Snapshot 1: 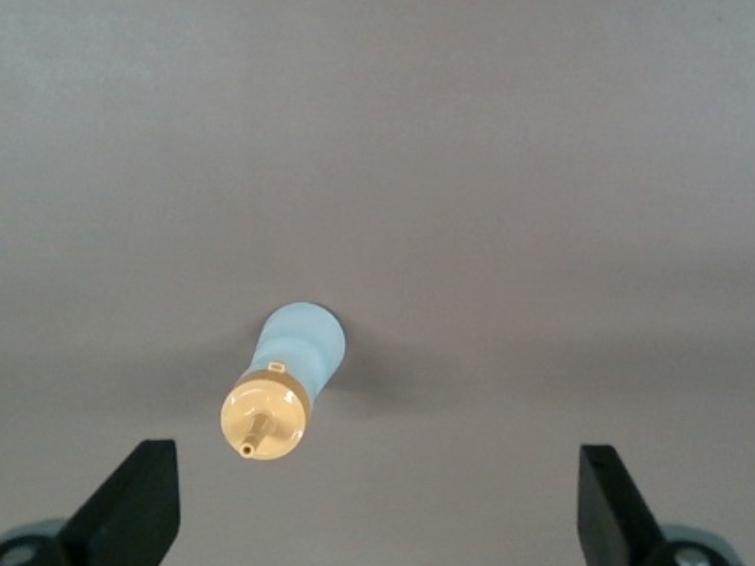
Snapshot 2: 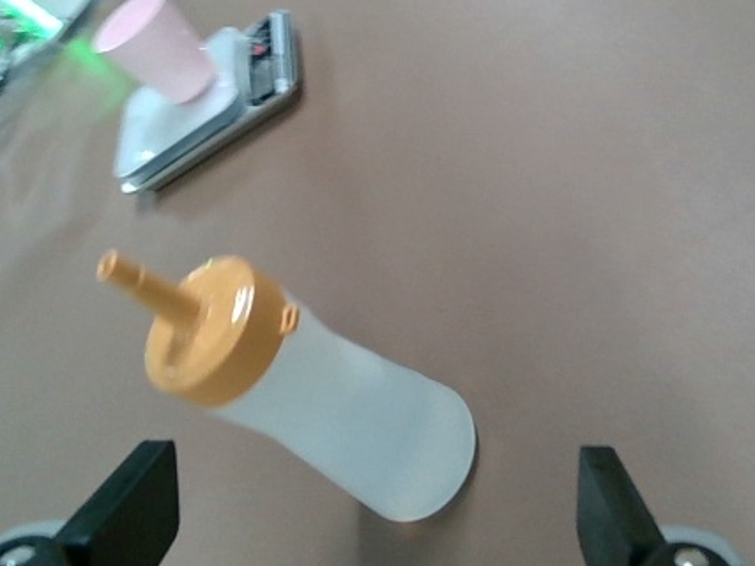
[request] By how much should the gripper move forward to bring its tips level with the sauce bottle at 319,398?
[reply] 9.3 centimeters
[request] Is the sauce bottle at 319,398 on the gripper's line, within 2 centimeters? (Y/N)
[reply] N
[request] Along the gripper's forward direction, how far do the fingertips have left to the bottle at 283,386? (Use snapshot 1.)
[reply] 25.2 centimeters
